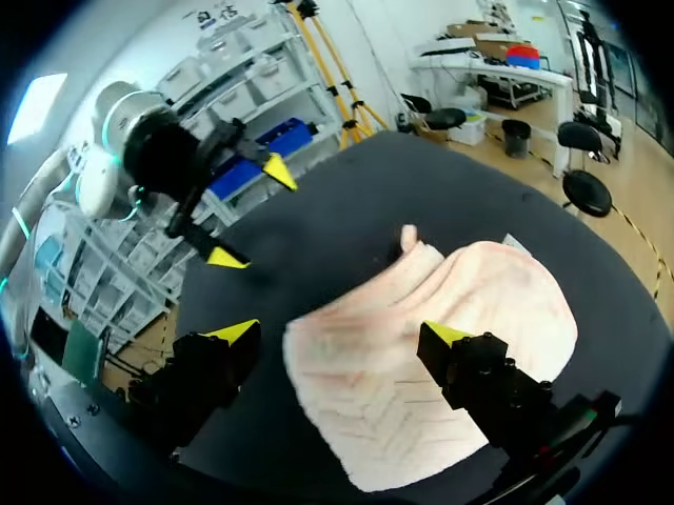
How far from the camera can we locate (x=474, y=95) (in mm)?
1764

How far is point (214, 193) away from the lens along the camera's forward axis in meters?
1.507

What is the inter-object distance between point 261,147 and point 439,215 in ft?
0.759

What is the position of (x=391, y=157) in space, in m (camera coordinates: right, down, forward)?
(0.101, -0.188, 0.422)

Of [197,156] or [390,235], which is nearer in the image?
[197,156]

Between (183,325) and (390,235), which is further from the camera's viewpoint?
(183,325)

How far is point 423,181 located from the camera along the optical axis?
333mm

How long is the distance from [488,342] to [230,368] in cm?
10.0

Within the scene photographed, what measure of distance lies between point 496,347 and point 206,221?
2.117 meters

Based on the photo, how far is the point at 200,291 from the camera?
415mm

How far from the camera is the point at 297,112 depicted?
1813 millimetres

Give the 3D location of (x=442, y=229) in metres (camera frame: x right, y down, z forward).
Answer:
(0.126, -0.024, 0.258)

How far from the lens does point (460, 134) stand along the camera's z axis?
1.588 meters

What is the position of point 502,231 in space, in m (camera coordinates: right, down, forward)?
(0.193, -0.020, 0.215)

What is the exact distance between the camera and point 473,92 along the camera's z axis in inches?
69.87

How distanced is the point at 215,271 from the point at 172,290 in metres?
2.064

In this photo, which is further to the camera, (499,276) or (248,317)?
(248,317)

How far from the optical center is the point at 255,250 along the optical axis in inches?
16.21

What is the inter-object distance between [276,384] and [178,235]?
19.9 centimetres

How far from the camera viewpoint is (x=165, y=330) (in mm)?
1880

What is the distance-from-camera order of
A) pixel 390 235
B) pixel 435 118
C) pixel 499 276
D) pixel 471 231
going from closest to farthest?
1. pixel 499 276
2. pixel 471 231
3. pixel 390 235
4. pixel 435 118

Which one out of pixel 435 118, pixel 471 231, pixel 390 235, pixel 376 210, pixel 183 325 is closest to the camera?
pixel 471 231

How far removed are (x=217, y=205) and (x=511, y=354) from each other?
191.1cm
